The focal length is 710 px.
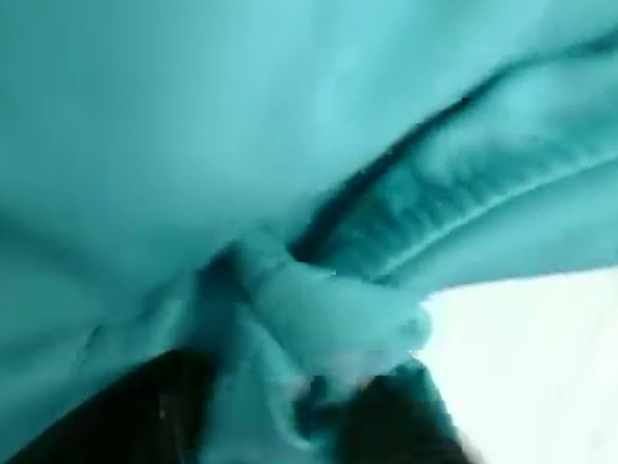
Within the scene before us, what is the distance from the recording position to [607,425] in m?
0.155

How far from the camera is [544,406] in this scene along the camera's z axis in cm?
15.5

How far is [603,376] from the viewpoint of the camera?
0.503 ft

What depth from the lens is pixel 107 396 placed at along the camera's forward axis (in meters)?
0.110

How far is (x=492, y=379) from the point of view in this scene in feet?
0.510

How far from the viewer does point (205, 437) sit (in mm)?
118
